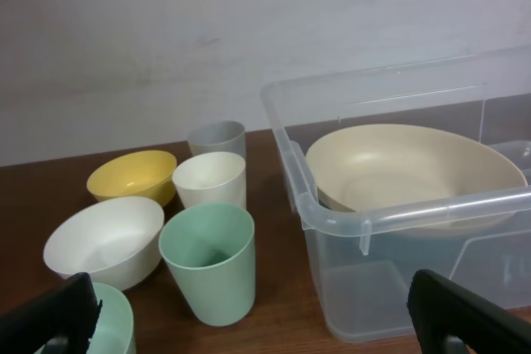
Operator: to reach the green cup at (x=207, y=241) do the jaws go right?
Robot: No
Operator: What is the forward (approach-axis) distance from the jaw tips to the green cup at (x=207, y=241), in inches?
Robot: 6.6 inches
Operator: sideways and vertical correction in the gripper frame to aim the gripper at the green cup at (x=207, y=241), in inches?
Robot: Left 1.7 inches and down 4.5 inches
